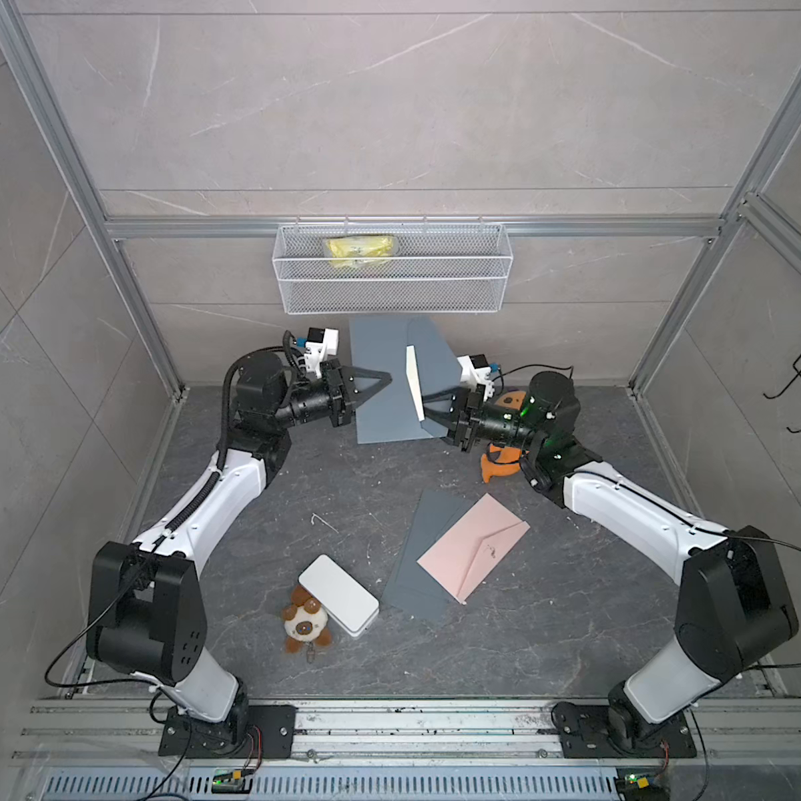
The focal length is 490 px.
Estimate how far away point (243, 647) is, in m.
0.838
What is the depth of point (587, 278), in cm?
104.4
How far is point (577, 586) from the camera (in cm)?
90.7
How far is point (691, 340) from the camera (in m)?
1.089
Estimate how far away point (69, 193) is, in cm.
86.5
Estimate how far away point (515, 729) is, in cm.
76.5
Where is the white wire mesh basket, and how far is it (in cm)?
(345, 268), 91.0 cm
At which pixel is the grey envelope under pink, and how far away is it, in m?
(412, 586), 0.902 m
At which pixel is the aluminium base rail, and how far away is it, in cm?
(430, 750), 74.3 cm
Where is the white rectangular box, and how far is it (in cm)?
(350, 603), 83.3 cm
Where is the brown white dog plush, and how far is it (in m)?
(306, 619), 0.828 m
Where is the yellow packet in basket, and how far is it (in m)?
(346, 251), 0.854 m
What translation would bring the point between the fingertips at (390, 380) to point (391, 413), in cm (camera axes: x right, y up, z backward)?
0.1, -5.0, 2.6
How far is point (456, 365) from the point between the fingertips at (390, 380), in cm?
10.6
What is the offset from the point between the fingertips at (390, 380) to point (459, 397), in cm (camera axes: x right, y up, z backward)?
9.8, -2.8, 3.8
